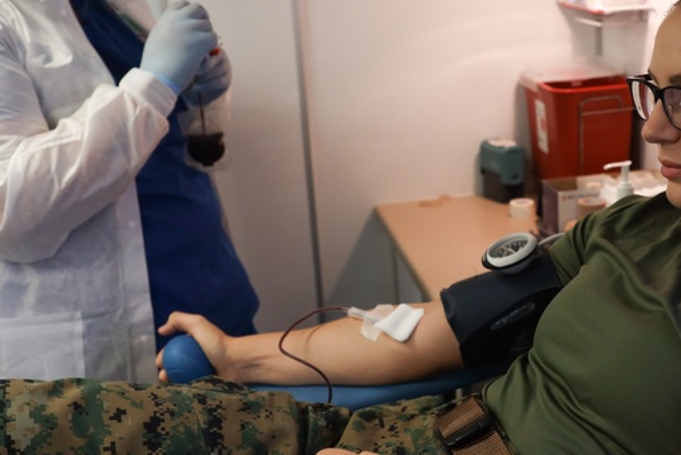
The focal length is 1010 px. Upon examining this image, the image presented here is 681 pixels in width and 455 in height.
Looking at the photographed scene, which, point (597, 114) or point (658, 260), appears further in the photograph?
point (597, 114)

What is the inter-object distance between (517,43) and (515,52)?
0.02 metres

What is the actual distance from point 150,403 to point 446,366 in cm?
49

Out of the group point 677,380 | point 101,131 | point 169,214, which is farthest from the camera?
point 169,214

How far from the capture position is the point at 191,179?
2022mm

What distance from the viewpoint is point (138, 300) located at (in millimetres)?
1828

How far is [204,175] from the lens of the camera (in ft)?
6.84

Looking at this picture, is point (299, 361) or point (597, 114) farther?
point (597, 114)

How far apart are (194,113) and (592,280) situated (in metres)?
1.04

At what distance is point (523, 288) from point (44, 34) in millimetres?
922

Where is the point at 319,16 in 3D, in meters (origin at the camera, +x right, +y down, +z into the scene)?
(-0.05, -0.53, 2.52)

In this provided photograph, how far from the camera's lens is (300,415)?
1.47 meters

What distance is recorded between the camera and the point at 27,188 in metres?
1.59

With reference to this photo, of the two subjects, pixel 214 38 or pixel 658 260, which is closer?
pixel 658 260

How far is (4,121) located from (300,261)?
1.20m

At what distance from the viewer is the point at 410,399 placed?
1.60m

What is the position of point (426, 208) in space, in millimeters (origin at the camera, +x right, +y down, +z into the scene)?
(224, -51, 2627)

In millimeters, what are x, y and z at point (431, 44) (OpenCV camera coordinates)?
(235, -471, 2587)

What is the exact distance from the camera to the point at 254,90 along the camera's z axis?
2.54 m

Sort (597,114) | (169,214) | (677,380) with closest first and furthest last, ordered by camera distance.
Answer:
(677,380) < (169,214) < (597,114)

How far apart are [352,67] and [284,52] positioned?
0.59ft

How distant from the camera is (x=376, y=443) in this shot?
1.44m

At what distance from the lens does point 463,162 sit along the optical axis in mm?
2692
